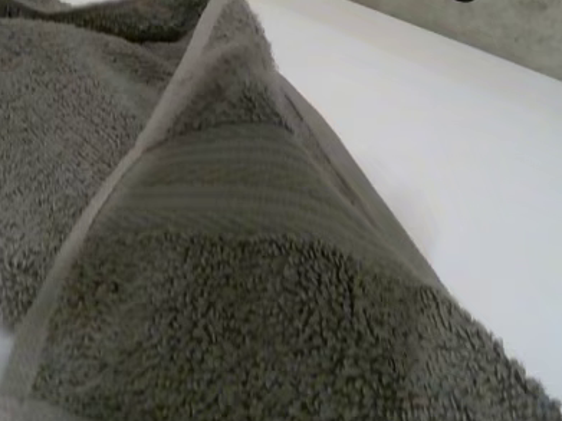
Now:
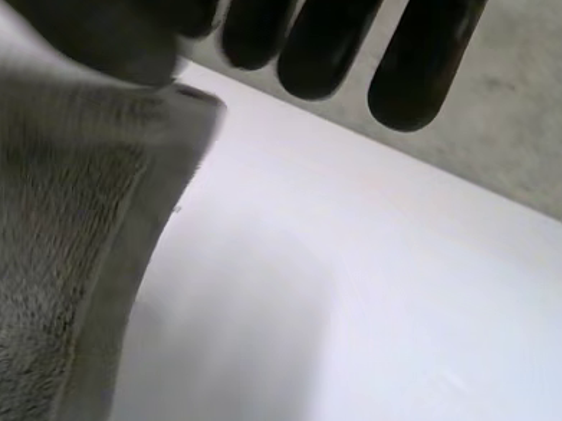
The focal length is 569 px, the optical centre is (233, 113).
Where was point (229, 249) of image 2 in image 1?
[522, 196]
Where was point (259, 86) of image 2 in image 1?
[490, 49]
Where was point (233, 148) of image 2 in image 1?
[488, 107]
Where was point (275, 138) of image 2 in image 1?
[522, 99]
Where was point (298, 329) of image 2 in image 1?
out of view
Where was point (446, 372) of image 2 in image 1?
out of view
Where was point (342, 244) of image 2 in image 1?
out of view
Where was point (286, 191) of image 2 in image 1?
[553, 148]
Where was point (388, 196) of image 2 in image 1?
out of view
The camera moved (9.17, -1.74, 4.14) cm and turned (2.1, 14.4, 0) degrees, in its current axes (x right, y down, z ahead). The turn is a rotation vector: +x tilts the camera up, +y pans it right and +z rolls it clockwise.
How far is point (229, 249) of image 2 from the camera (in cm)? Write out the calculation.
In image 1: (522, 196)
Lens distortion: small
With the camera's turn undone = (522, 196) rotated by (-2.1, -14.4, 0) degrees = (360, 209)
Disparity in x = 360 - 229 = 131 px
Pixels from centre = 360 - 233 = 127 px
Depth = (focal length * move right - pixels from centre * move ahead) / disparity = (569 * 9.17 - 127 * 4.14) / 131 = (5217.73 - 525.78) / 131 = 4691.95 / 131 = 35.8 cm
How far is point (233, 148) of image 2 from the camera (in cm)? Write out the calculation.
In image 1: (488, 107)
Lens distortion: small
With the camera's turn undone = (488, 107) rotated by (-2.1, -14.4, 0) degrees = (331, 128)
Disparity in x = 331 - 233 = 98 px
Pixels from centre = 331 - 233 = 98 px
Depth = (focal length * move right - pixels from centre * move ahead) / disparity = (569 * 9.17 - 98 * 4.14) / 98 = (5217.73 - 405.72) / 98 = 4812.01 / 98 = 49.1 cm
